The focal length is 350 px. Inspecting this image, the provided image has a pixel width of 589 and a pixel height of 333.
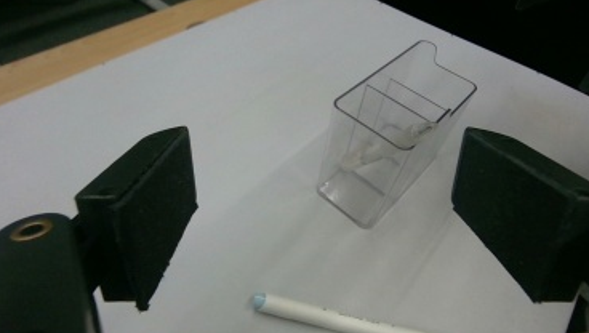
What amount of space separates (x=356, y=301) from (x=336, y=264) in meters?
0.031

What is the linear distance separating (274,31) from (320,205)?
0.935 feet

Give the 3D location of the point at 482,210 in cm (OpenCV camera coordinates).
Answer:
(5.1, 1.2, 9.3)

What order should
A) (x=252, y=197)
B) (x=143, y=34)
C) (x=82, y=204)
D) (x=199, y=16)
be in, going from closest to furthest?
(x=82, y=204), (x=252, y=197), (x=143, y=34), (x=199, y=16)

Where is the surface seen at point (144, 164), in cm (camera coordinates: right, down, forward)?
(-3.4, -0.1, 7.8)

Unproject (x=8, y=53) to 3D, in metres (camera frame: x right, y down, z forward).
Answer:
(-1.209, -0.478, 1.474)

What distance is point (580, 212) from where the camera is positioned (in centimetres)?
6.7

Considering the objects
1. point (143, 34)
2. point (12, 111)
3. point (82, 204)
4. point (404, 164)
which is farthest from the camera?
point (143, 34)

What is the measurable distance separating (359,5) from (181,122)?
1.171 feet

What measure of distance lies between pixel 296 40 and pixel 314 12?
87mm

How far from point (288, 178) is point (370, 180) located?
0.091m

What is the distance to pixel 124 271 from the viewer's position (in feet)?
0.231

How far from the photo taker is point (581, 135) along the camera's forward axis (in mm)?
387

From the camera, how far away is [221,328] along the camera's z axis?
23.8cm

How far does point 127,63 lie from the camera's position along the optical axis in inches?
16.14

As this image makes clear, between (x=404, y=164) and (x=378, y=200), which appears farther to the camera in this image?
(x=378, y=200)

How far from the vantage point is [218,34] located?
463 millimetres

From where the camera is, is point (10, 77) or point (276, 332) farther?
point (10, 77)

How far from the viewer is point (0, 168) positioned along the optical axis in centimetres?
30.8

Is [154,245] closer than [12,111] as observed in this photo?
Yes

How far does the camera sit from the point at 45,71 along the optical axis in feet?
1.380

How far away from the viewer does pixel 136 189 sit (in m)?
0.071

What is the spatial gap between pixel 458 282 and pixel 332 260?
0.327 ft
